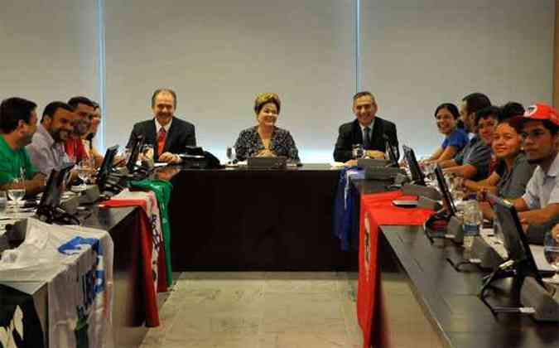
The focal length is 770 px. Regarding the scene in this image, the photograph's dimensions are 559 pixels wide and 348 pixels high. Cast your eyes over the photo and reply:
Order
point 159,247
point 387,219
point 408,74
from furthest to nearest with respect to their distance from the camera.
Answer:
point 408,74 > point 159,247 > point 387,219

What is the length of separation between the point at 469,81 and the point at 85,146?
4.27 metres

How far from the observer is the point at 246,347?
3.97m

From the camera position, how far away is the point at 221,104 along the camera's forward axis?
8.38 metres

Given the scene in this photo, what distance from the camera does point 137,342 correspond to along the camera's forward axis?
153 inches

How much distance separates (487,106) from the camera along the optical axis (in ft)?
17.6

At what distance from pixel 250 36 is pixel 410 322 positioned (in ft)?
20.4

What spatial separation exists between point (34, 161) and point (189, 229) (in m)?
1.27

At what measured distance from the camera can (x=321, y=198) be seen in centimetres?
566

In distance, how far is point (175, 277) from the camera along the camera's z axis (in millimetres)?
5469

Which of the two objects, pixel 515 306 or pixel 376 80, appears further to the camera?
pixel 376 80

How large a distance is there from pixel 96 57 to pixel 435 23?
12.1ft

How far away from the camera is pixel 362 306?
379 cm

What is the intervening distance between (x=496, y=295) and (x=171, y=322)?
2.72 meters

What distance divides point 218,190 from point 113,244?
2794 millimetres

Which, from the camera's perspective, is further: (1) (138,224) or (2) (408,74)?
(2) (408,74)

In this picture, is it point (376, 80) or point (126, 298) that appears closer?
point (126, 298)

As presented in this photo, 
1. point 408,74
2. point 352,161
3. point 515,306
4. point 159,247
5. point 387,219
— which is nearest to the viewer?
point 515,306

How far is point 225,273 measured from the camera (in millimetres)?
5641

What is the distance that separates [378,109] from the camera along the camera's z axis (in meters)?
8.38

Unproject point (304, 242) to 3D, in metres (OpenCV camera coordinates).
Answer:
(0.18, 0.50, 5.67)

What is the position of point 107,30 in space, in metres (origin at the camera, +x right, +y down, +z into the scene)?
(-1.88, -1.56, 8.37)

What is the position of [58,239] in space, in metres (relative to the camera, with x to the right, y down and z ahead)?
(-0.72, 0.21, 2.49)
